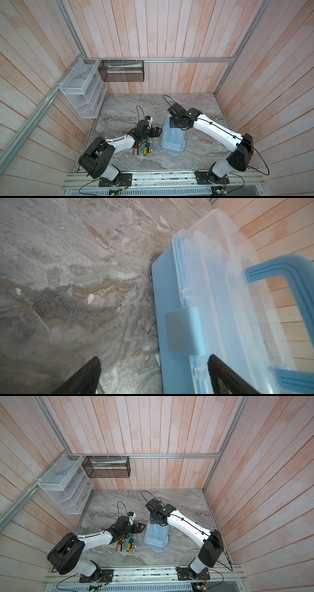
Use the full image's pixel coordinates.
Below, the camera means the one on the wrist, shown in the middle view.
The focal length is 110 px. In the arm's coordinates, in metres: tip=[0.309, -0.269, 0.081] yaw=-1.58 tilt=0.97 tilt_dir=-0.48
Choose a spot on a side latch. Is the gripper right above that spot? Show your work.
Side latch: at (183, 330)
Where the gripper would land: (123, 355)
Offset right in the picture ~ 0.038 m
Offset up in the picture ~ 0.026 m
Picture right, in the arm's axes = (cos(yaw), sin(yaw)) = (cos(-1.58), sin(-1.58)) = (-0.009, -1.000)
Picture up, in the arm's axes = (-sin(yaw), cos(yaw)) = (1.000, -0.009)
Move = offset right * picture right + offset up * picture up = 0.038 * (-0.009, -1.000) + 0.026 * (1.000, -0.009) = (0.026, -0.038) m
New position = tip + move = (0.309, -0.269) + (0.026, -0.038) = (0.335, -0.307) m
Length of the move = sqrt(0.026**2 + (-0.038)**2) = 0.046 m
Lined up (within 0.02 m)? 0.046 >= 0.02, so no
